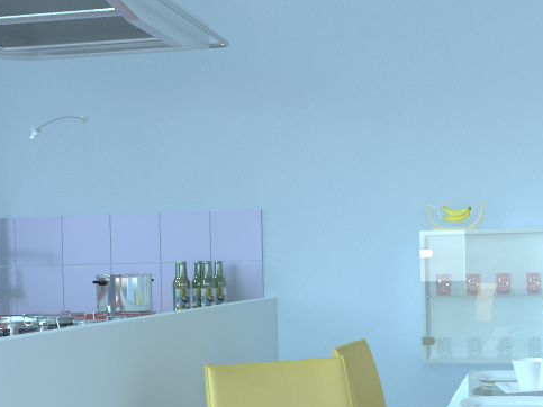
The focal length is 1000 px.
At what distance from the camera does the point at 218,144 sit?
146 inches

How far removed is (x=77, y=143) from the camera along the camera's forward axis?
152 inches

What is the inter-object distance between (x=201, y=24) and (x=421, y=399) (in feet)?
4.98

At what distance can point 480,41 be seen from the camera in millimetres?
3475

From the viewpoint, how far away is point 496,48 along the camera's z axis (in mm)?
3458

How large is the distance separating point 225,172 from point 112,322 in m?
1.47

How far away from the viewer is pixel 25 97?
154 inches

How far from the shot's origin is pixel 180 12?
2.70 m

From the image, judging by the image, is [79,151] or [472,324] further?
[79,151]

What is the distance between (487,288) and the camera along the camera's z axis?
3267 mm

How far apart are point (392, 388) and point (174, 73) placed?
1.41 metres

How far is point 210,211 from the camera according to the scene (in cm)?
369

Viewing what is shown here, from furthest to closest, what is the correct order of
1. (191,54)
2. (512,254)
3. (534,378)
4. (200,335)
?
1. (191,54)
2. (512,254)
3. (200,335)
4. (534,378)

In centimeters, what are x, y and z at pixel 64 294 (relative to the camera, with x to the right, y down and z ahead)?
(-78, 34, 382)

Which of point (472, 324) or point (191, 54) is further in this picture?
point (191, 54)

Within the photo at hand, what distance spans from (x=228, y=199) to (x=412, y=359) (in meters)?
0.89

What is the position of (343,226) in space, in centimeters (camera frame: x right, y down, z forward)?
(26, 8, 357)

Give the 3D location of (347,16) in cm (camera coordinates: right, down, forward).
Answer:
(28, -67, 360)

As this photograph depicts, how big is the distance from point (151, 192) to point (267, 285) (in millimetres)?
562

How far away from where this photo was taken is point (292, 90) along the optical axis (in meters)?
3.64

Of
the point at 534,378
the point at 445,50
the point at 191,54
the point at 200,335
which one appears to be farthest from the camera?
the point at 191,54

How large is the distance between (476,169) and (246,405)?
155 cm

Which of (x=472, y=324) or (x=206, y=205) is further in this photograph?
(x=206, y=205)
